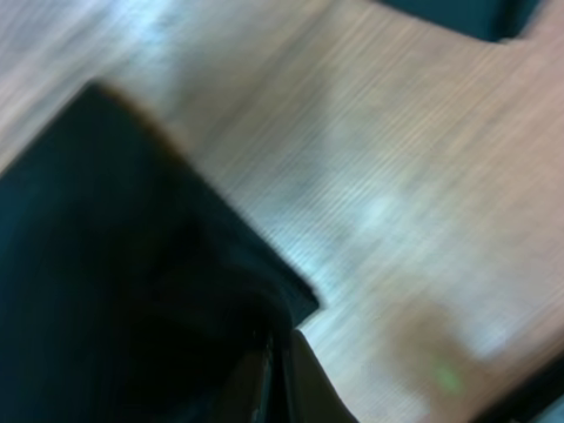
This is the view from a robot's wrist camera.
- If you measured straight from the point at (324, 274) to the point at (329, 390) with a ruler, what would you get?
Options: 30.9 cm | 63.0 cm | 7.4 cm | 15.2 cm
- 15.2 cm
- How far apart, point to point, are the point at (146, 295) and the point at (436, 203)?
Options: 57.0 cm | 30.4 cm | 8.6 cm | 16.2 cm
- 16.2 cm
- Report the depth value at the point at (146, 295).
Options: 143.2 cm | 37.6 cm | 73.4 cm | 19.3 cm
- 19.3 cm
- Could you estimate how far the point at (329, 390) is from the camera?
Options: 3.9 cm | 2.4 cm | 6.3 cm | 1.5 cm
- 6.3 cm
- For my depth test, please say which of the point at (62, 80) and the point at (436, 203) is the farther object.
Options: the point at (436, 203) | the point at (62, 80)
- the point at (436, 203)
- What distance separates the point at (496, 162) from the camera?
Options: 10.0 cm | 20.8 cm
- 20.8 cm
